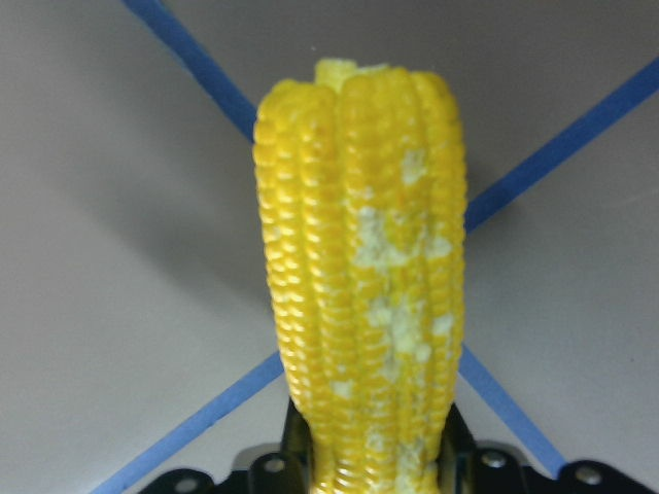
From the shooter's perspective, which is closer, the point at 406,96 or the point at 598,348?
the point at 406,96

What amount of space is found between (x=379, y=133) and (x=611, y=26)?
11.8 cm

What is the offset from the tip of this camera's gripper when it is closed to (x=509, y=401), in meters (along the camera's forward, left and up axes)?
(0.055, -0.067, -0.012)

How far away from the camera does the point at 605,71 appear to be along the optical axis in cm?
16.8

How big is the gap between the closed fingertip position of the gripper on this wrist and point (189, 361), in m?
0.089

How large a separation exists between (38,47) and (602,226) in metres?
0.219

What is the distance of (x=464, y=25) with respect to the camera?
6.44 inches

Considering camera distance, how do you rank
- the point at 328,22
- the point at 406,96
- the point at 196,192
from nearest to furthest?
the point at 406,96 < the point at 328,22 < the point at 196,192

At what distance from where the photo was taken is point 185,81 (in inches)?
6.71

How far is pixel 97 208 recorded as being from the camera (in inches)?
7.32

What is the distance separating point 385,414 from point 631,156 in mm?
137

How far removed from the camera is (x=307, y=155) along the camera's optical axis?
0.342ft

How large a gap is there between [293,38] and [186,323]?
0.398 ft

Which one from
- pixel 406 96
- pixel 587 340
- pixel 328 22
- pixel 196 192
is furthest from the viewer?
pixel 587 340

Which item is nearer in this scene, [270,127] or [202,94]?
[270,127]

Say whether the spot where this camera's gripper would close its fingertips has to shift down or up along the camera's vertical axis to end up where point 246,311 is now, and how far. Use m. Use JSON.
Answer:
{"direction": "up", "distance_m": 0.031}

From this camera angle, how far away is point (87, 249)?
0.192 m

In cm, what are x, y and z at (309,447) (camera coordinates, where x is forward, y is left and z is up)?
(12.6, 0.6, -5.2)

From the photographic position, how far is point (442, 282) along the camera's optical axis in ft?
0.375

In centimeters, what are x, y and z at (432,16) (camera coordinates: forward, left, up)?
(16.3, -3.4, 7.9)

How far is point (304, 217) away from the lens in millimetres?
109

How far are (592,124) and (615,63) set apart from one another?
2.1cm

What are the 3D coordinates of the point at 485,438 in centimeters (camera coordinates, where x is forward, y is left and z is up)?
(22.2, -7.1, -8.8)

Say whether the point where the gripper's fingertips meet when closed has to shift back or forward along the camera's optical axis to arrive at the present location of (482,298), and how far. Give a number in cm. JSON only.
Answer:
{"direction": "forward", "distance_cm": 3.9}

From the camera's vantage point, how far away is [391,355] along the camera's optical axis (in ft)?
0.383

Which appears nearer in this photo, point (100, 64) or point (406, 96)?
point (406, 96)
